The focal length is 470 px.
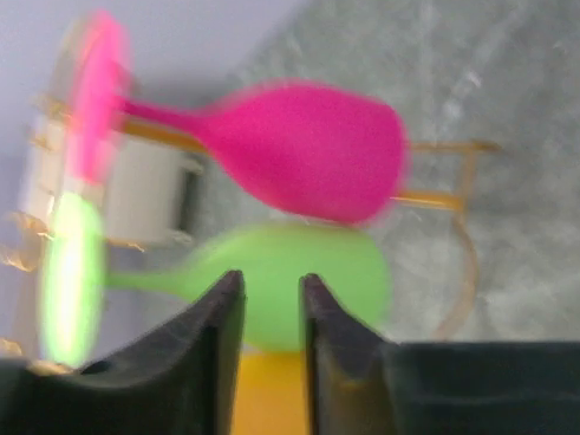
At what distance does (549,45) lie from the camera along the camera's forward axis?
0.390 metres

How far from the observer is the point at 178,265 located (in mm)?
835

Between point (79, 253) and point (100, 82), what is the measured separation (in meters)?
0.073

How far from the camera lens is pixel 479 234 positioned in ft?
1.366

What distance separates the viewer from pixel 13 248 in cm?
86.6

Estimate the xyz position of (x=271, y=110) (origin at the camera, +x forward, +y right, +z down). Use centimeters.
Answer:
(24.1, -1.0, -5.5)

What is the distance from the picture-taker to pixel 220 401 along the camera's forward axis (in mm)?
107

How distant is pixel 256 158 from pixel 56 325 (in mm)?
121

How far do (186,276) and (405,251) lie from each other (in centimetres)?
29.4

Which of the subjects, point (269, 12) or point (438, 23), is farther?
point (269, 12)

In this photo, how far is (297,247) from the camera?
252 millimetres

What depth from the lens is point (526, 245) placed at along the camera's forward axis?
0.383m

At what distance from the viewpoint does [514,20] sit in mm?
418

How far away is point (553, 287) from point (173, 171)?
590mm

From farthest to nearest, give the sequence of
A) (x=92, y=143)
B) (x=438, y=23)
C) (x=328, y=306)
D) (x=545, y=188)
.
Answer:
(x=438, y=23) > (x=545, y=188) > (x=92, y=143) > (x=328, y=306)

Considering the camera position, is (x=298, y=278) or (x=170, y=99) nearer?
(x=298, y=278)

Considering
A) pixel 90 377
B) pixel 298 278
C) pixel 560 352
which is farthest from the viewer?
pixel 298 278

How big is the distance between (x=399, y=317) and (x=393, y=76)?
0.262m

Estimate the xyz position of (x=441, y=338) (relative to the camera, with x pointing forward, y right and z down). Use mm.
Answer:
(430, 141, 113)

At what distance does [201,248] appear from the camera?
78.2cm

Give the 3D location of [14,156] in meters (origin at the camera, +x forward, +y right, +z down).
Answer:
(0.924, -0.551, -0.122)

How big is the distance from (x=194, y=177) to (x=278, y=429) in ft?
2.084

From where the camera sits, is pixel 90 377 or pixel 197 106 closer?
pixel 90 377
